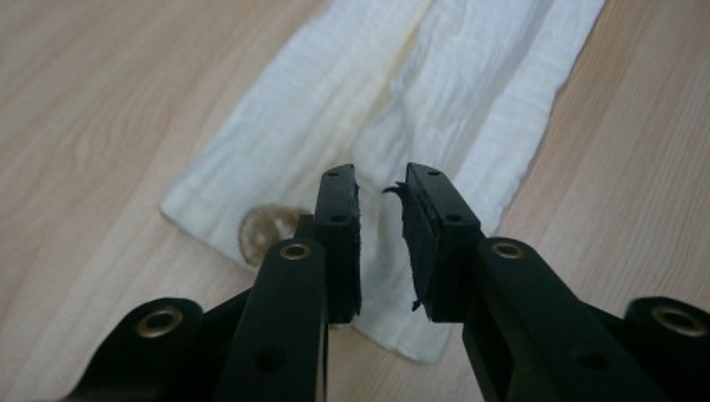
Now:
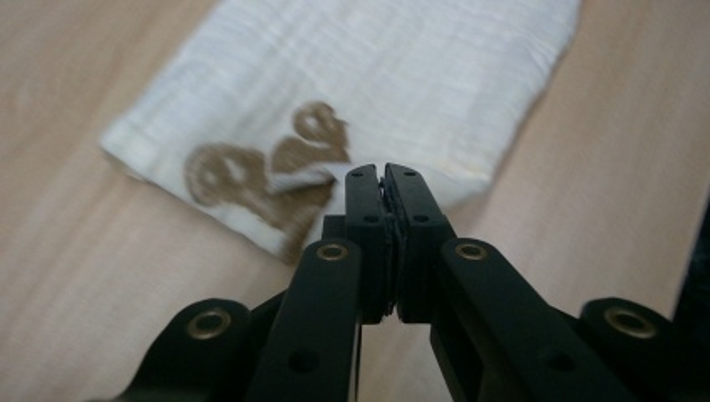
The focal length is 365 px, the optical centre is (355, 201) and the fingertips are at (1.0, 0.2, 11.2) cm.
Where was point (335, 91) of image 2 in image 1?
[379, 150]
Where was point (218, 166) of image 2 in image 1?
[268, 227]
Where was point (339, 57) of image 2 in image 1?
[382, 116]
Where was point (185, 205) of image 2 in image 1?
[236, 265]
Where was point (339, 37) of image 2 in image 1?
[382, 95]
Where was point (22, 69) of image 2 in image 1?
[84, 122]
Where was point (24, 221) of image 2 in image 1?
[83, 273]
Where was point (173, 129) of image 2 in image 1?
[228, 193]
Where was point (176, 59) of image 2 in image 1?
[230, 120]
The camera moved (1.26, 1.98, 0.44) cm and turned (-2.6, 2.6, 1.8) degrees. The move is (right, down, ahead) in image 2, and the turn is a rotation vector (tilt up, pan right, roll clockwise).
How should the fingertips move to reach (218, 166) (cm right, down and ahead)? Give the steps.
In image 1: (268, 227)
Lens distortion: small
Without the rotation = (268, 227) rotated by (2.6, -2.6, -1.8) degrees = (251, 214)
Shift in y = 214 - 166 = 48 px
Pixels from centre = 214 - 201 = 13 px
Depth = (focal length × move down - pixels from centre × move ahead) / shift = (365 × 1.98 - 13 × 0.44) / 48 = (722.7 - 5.72) / 48 = 716.98 / 48 = 14.9 cm
Right of the camera = (x - centre x) × depth / focal length = (218 - 355) × 14.9 / 365 = -5.6 cm
Down from the camera = (y - centre y) × depth / focal length = (166 - 201) × 14.9 / 365 = -1.4 cm
Offset = (right, down, depth) - fingertips = (-5.6, -1.4, 14.9) - (1.0, 0.2, 11.2) = (-6.6, -1.6, 3.7) cm
Is that point where the fingertips would close? no
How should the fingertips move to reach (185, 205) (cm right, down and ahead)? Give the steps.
In image 1: (236, 265)
Lens distortion: small
Without the rotation = (236, 265) rotated by (2.6, -2.6, -1.8) degrees = (220, 253)
Shift in y = 253 - 205 = 48 px
Pixels from centre = 253 - 201 = 52 px
Depth = (focal length × move down - pixels from centre × move ahead) / shift = (365 × 1.98 - 52 × 0.44) / 48 = (722.7 - 22.88) / 48 = 699.82 / 48 = 14.6 cm
Right of the camera = (x - centre x) × depth / focal length = (185 - 355) × 14.6 / 365 = -6.8 cm
Down from the camera = (y - centre y) × depth / focal length = (205 - 201) × 14.6 / 365 = 0.2 cm
Offset = (right, down, depth) - fingertips = (-6.8, 0.2, 14.6) - (1.0, 0.2, 11.2) = (-7.8, 0.0, 3.4) cm
Is that point where the fingertips would close? no
